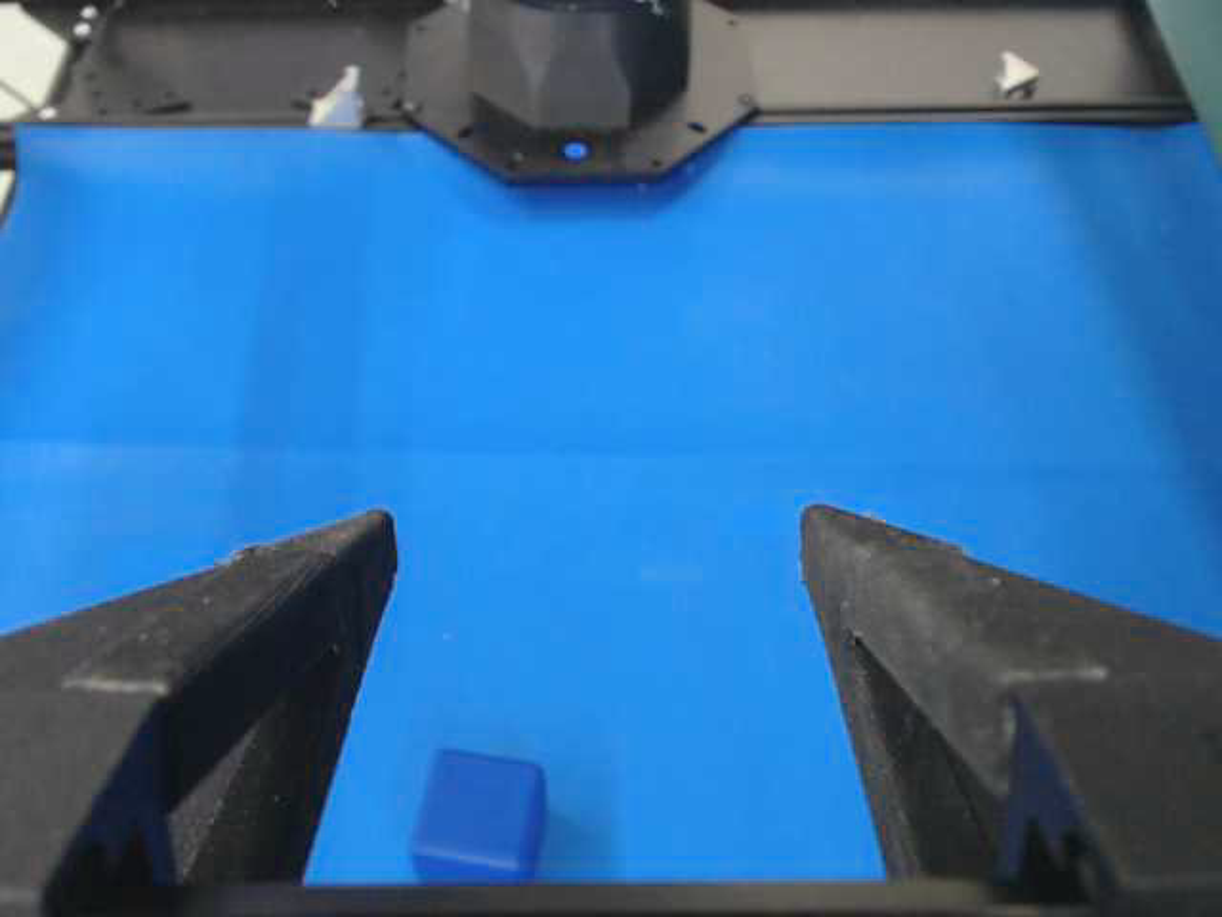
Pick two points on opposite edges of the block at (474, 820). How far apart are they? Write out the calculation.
Actual size ≈ 4.5 cm
Edge pixels: (420, 812), (544, 832)
Size in the image = √((544 - 420)² + (832 - 812)²) = 126 px
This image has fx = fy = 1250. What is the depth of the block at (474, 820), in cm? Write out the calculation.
Depth = focal length · actual size / size in the image = 1250 · 4.5 / 126 = 44.6 cm
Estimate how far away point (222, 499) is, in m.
0.539
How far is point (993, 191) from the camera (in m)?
0.670
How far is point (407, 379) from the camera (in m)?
0.584
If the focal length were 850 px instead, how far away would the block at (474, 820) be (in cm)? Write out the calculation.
Depth = focal length · actual size / size in the image = 850 · 4.5 / 126 = 30.4 cm
